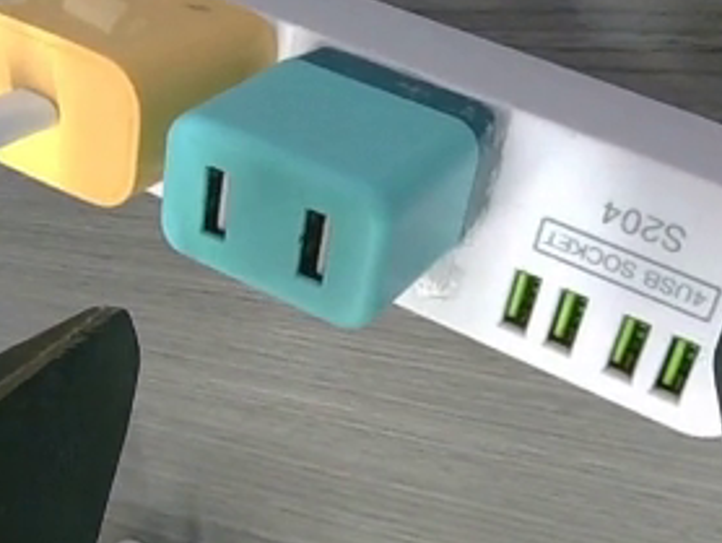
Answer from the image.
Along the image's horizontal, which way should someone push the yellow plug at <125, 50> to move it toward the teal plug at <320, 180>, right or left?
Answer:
right
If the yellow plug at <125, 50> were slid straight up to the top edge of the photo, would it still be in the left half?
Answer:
yes
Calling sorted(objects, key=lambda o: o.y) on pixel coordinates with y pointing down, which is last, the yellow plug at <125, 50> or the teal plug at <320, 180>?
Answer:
the teal plug
